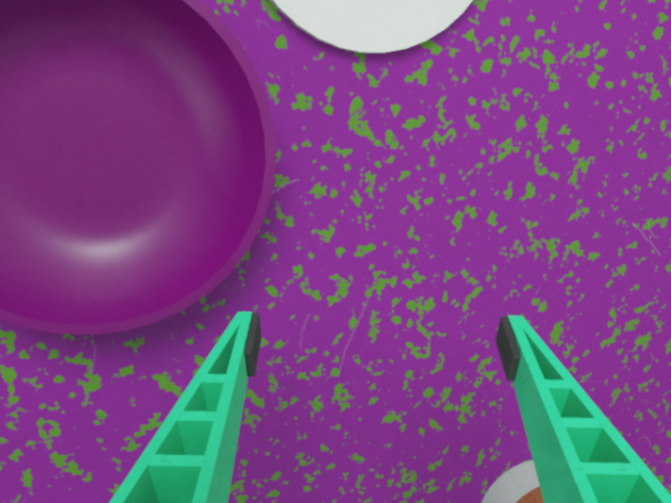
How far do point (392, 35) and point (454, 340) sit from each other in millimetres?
118

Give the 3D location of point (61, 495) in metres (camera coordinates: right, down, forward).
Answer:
(-0.096, 0.086, 0.204)

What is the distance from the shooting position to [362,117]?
19.4 centimetres

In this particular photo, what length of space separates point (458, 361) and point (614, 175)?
96 millimetres

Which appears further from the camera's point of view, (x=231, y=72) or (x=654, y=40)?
(x=654, y=40)

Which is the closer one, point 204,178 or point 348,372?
point 204,178

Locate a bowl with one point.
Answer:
[122,159]

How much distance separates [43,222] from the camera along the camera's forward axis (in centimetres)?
17.2

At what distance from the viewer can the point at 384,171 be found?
20.2cm

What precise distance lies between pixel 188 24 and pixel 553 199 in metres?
0.15

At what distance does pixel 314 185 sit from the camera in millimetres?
196

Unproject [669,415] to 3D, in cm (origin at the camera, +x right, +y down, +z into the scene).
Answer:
(16.1, 7.9, 28.0)

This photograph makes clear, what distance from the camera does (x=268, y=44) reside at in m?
0.18

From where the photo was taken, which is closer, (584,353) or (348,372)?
(348,372)

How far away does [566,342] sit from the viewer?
0.813 ft

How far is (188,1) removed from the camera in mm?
146

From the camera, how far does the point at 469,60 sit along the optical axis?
0.20m

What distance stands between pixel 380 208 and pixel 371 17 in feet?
0.21
